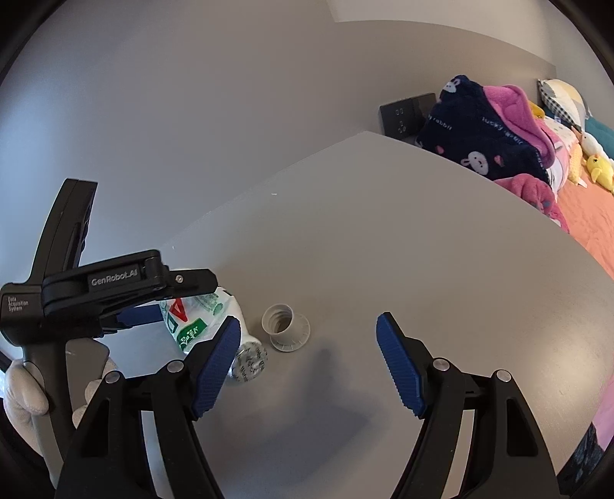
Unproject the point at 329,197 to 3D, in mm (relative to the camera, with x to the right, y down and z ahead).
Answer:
(26, -73, 274)

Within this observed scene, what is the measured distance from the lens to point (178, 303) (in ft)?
0.590

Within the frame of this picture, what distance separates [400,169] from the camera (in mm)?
270

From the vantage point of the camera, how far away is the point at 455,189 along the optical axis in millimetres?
218

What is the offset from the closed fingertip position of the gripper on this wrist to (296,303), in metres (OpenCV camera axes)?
(-0.010, 0.000, 0.063)

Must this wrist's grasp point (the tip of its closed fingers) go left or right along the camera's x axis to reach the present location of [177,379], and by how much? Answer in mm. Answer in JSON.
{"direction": "left", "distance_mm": 46}

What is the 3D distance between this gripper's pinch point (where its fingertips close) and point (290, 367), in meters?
0.052

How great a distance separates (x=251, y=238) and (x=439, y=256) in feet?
0.655

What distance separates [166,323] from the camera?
178 mm

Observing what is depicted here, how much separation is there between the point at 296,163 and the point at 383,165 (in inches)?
5.75

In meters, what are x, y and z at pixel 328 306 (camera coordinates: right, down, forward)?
(0.016, 0.037, 0.181)

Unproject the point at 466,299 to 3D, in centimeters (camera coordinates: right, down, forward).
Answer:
(11.8, 3.0, 14.4)

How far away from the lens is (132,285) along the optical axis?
0.093 meters

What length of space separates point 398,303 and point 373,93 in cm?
37.8

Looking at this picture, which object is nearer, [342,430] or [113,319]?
[342,430]

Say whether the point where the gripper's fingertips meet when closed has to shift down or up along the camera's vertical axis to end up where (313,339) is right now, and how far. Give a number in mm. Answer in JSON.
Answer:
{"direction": "down", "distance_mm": 23}

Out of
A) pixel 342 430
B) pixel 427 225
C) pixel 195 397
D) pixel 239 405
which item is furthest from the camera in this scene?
pixel 427 225

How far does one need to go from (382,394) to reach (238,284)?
16.4cm

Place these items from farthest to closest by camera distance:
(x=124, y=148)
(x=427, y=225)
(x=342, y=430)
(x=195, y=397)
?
(x=124, y=148) → (x=427, y=225) → (x=342, y=430) → (x=195, y=397)

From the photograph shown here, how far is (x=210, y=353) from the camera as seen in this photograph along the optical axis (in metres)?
0.082

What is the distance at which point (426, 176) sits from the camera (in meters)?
0.246

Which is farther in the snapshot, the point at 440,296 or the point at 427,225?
the point at 427,225

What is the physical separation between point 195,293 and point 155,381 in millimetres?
90

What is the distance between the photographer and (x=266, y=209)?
0.976 feet

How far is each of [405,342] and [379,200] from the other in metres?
0.189

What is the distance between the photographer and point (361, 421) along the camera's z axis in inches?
4.65

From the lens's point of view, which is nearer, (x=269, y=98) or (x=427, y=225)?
(x=427, y=225)
